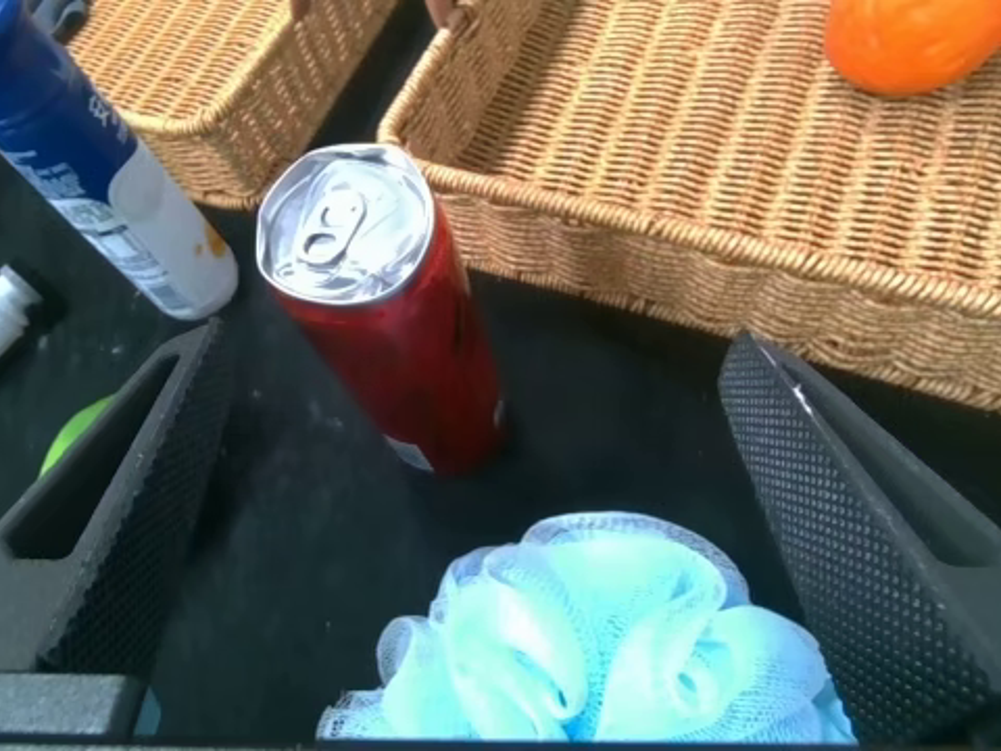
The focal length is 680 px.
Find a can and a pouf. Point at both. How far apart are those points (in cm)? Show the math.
Can: pixel (378, 293), depth ≈ 17.8 cm
Pouf: pixel (599, 647), depth ≈ 16.8 cm
Difference across the image ≈ 10.5 cm
Depth difference = 17.8 - 16.8 = 1.0 cm
Distance = √(difference across the image² + depth difference²) = √(10.5² + 1.0²) = 10.5 cm
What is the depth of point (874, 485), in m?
0.088
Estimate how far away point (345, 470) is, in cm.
30.8
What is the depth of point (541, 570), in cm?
19.1
